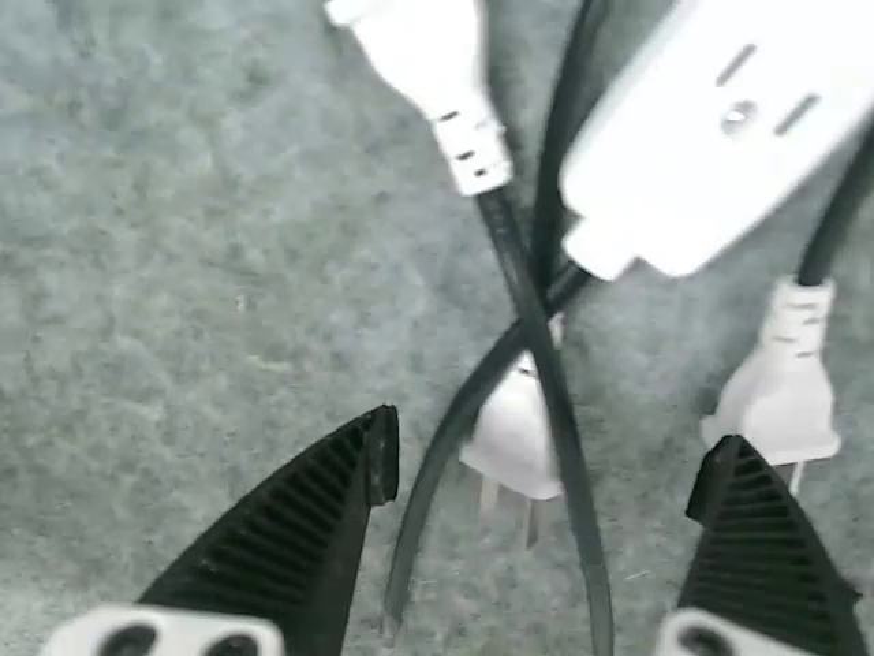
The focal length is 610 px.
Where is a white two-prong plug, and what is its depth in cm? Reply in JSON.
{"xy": [511, 451], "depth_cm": 14.6}
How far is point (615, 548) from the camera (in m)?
0.160
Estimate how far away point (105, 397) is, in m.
0.151
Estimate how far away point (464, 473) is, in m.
0.153
